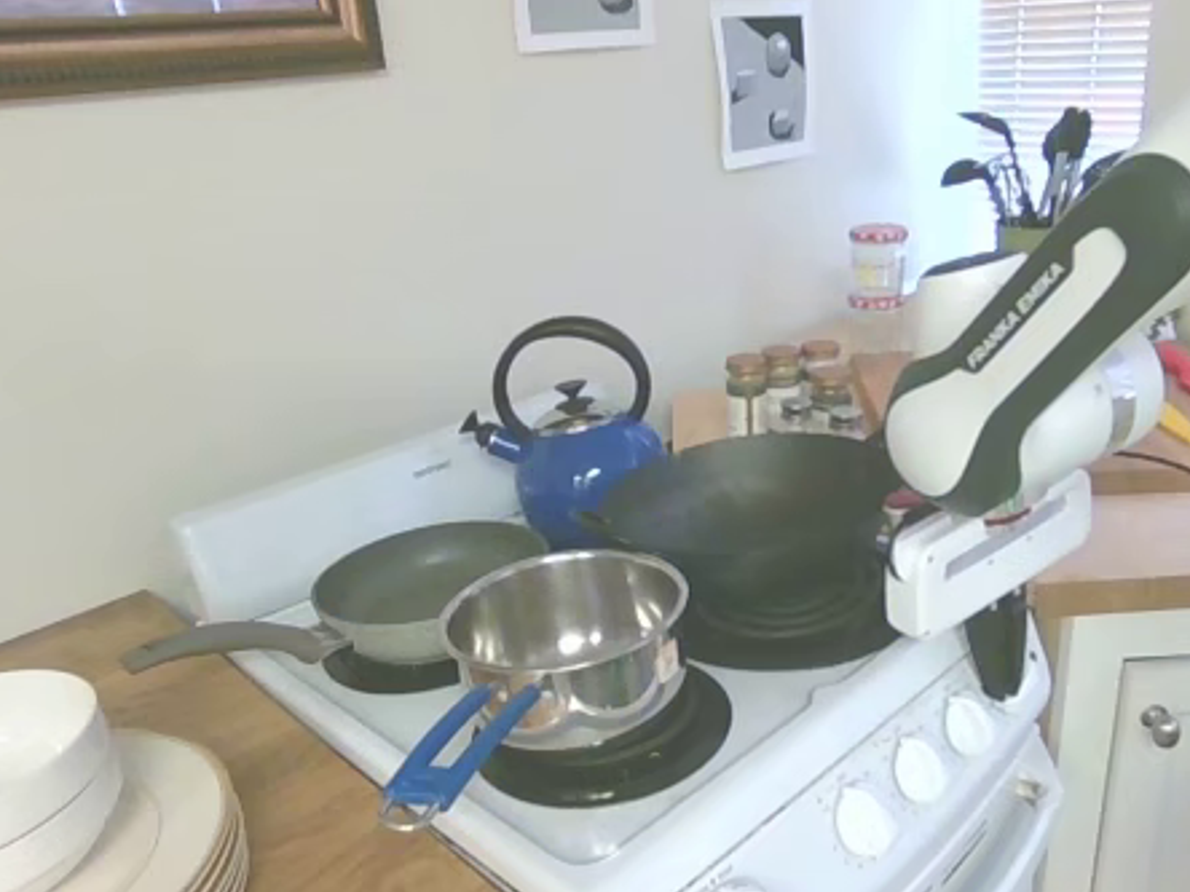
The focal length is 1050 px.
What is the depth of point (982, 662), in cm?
82.5
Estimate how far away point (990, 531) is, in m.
0.76
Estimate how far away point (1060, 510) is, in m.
0.81
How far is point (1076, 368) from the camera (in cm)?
53.0
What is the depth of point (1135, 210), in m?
0.48
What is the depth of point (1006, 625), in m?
0.81
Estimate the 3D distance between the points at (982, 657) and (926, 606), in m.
0.12
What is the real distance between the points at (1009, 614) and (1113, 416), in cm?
23.2
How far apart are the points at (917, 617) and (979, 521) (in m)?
0.08
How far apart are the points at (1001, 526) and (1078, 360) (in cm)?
25.0
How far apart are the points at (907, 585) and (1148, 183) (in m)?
0.34
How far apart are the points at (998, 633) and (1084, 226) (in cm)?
38.9
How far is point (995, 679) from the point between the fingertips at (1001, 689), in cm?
2.2
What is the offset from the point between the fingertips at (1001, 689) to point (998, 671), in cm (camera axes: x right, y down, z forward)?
-1.0, -2.0, -2.5
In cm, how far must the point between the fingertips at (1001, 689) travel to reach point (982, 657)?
3.9
